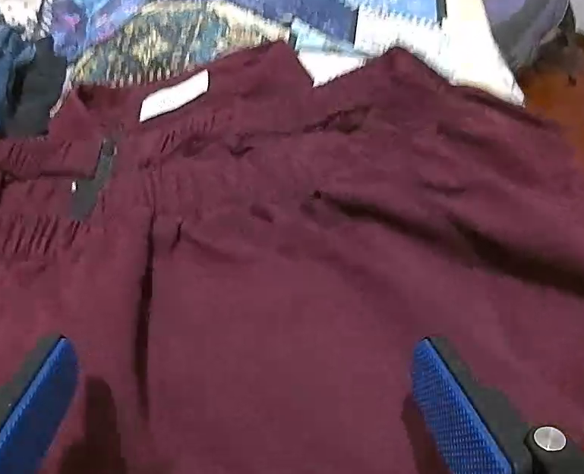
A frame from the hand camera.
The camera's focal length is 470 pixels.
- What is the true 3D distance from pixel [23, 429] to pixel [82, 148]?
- About 241 millimeters apart.
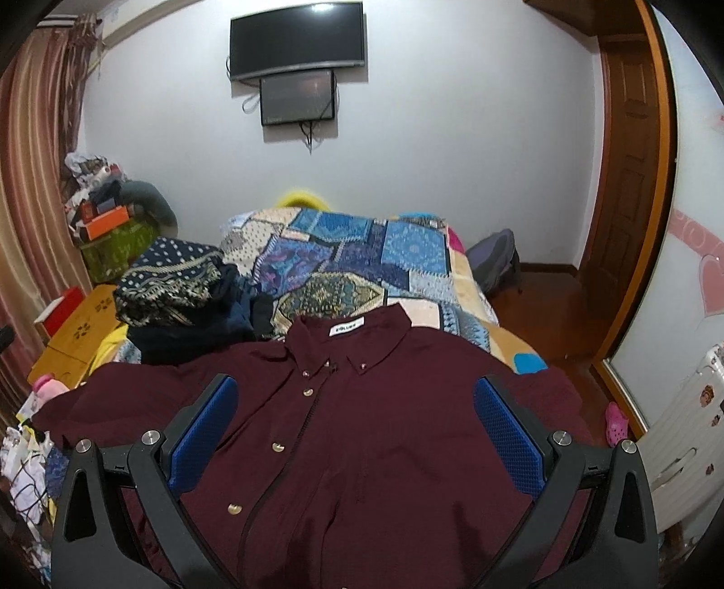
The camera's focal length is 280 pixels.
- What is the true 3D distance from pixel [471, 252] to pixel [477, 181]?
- About 436 millimeters apart.
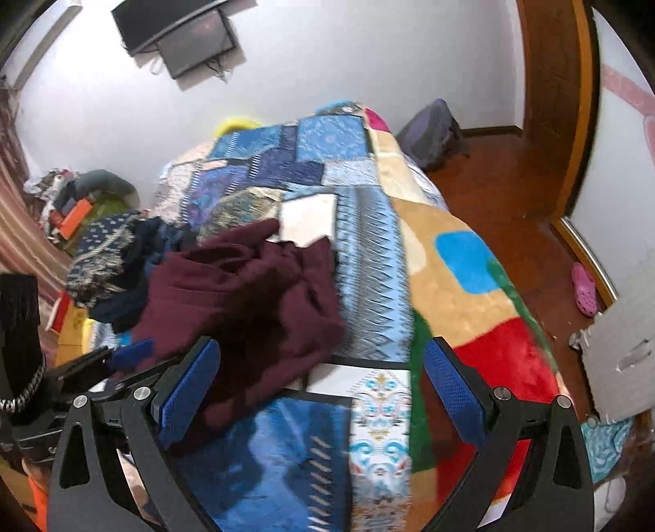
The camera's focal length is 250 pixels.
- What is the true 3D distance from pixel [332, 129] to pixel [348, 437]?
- About 736 millimeters apart.
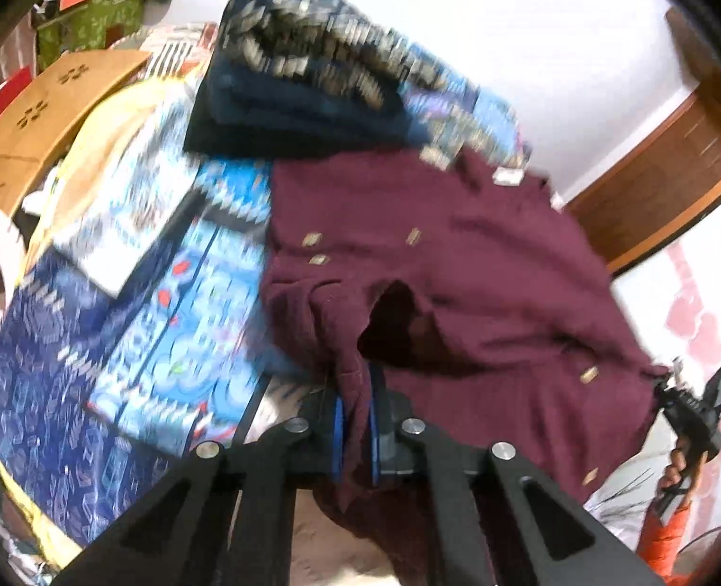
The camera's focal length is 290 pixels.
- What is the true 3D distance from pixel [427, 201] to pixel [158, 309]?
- About 261 millimeters apart.
